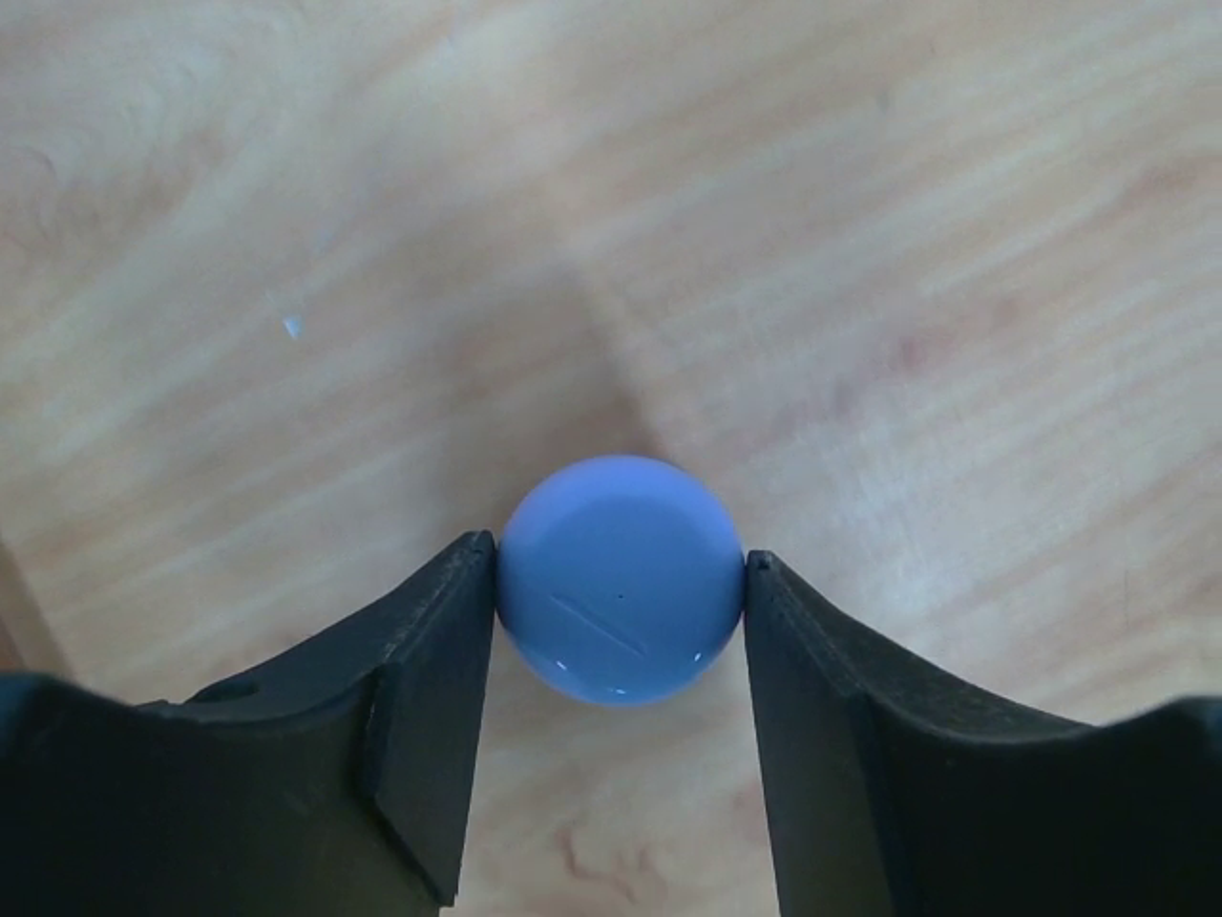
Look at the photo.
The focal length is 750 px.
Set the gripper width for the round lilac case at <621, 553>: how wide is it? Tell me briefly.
Approximately 0.04 m.
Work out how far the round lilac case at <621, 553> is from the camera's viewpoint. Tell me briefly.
That's 0.13 m.
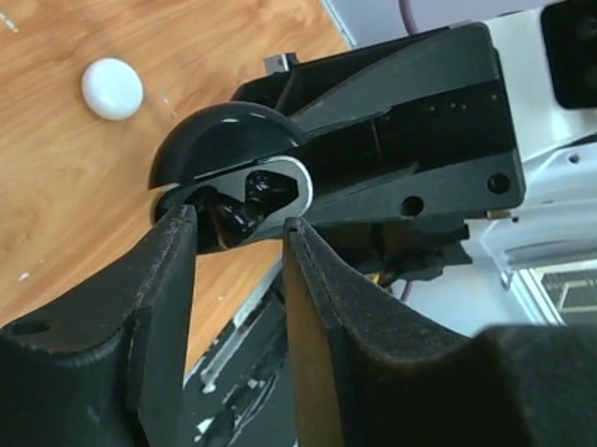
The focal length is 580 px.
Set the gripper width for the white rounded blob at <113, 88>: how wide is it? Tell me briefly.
Approximately 0.05 m.
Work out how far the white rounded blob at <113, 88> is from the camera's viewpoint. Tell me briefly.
That's 0.44 m.
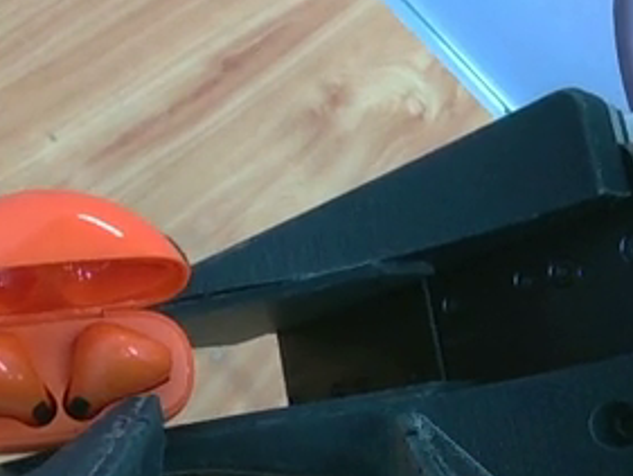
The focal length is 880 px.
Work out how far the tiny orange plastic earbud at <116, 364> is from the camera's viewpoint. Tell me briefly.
That's 0.15 m.
